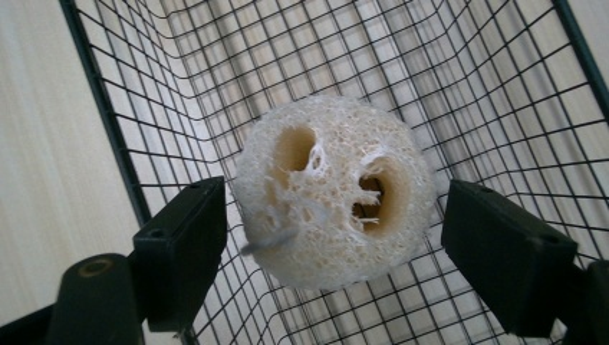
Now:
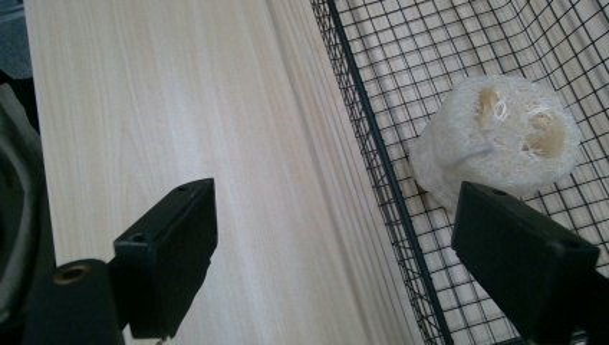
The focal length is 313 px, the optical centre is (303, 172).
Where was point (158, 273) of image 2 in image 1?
on the gripper
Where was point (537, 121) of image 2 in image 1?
[375, 172]
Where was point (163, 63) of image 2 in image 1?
out of view
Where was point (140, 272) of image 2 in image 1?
on the gripper
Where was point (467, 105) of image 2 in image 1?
[256, 163]
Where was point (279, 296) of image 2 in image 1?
out of view
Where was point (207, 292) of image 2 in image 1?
out of view
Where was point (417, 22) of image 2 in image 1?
out of view
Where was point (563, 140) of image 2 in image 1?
[407, 202]
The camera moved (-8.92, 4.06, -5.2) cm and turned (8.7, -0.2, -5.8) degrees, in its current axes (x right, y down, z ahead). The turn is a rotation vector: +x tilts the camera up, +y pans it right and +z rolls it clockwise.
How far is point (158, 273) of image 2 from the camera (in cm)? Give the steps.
In image 1: it moves with the camera, so can't triangulate
Estimated depth ≈ 6.4 cm
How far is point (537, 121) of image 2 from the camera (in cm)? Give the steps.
In image 1: (375, 172)
Lens distortion: small
With the camera's turn undone = (375, 172) rotated by (-8.7, 0.2, 5.8) degrees = (374, 227)
Shift in x = 374 - 537 = -163 px
Pixels from centre = 374 - 303 = 71 px
Depth = (focal length × move right - pixels from centre × move ahead) / shift = (313 × (-8.92) - 71 × (-5.2)) / (-163) = (-2791.96 - (-369.2)) / (-163) = -2422.76 / (-163) = 14.9 cm
